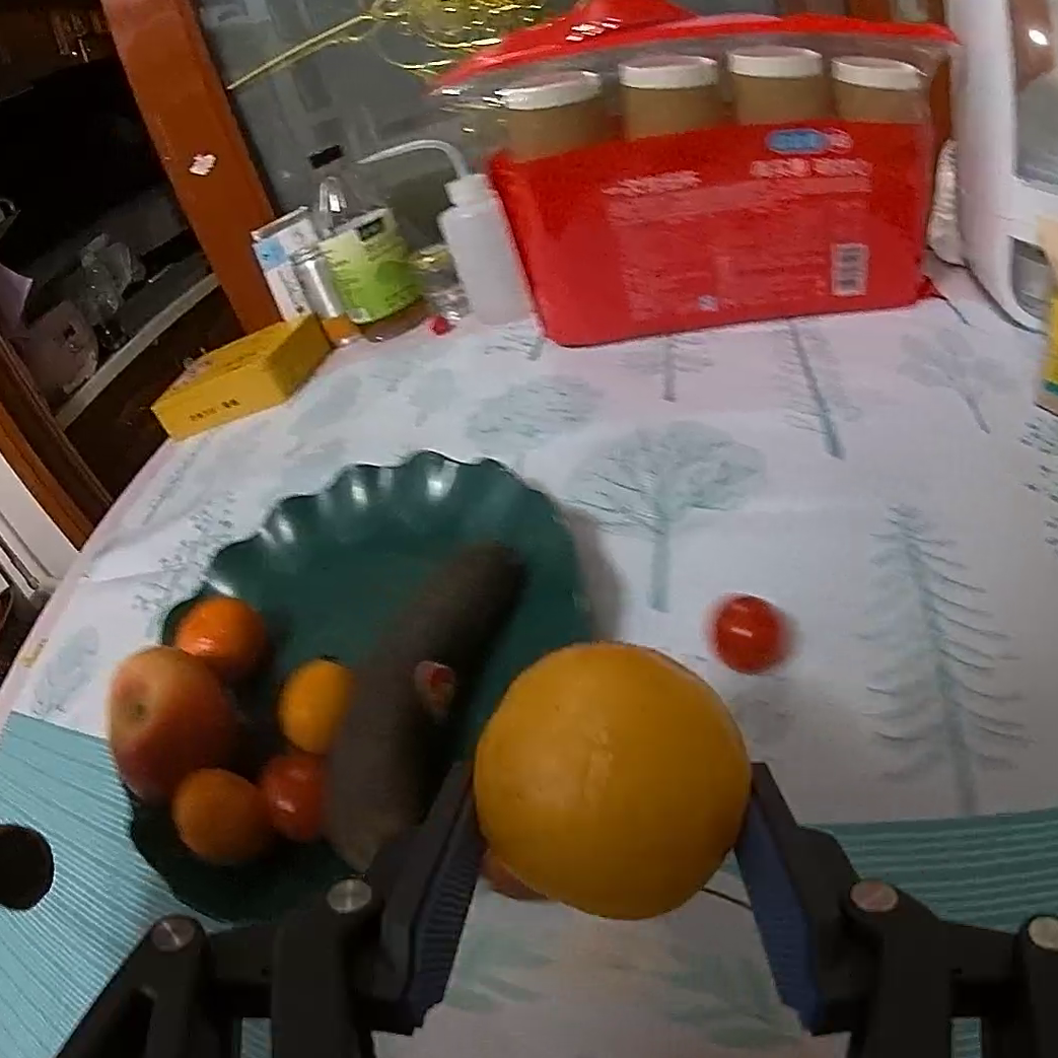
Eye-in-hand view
The width across the orange at column 609, row 779 works out to 4.8 cm.
The z-distance from the camera to the apple at column 169, row 715 is 19.6 cm.
The distance from the camera to the green plate is 30.7 cm.
The apple at column 169, row 715 lies at a distance from the green plate at column 333, row 560 of about 13.3 cm.
